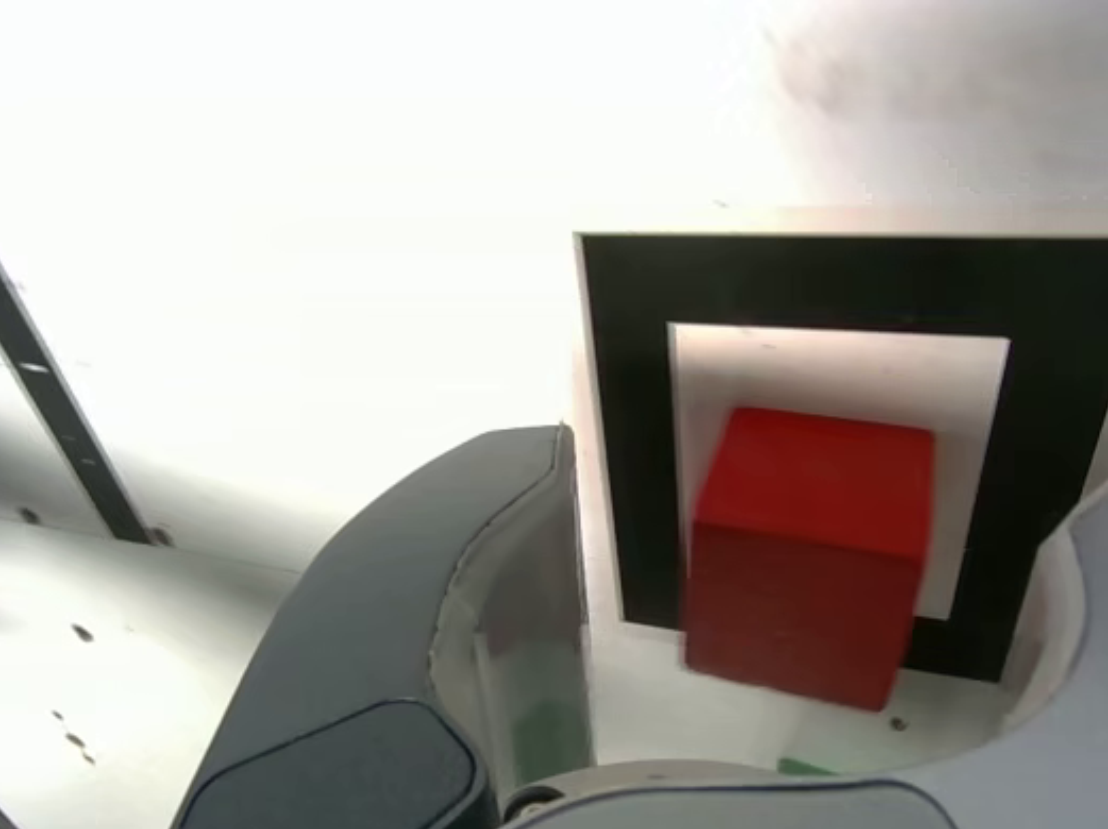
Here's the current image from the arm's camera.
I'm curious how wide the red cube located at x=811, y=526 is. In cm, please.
3.9cm.
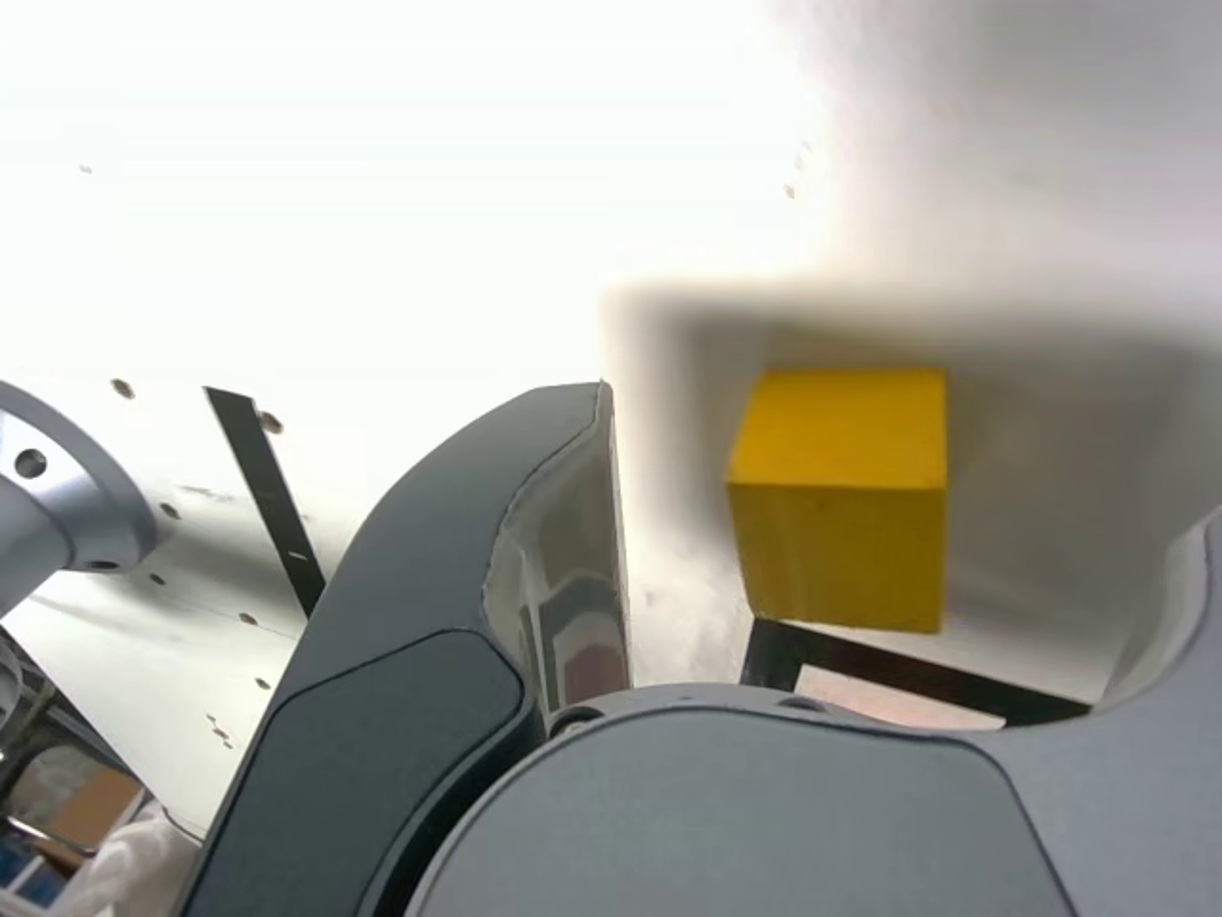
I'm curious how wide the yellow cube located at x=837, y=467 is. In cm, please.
3.8cm.
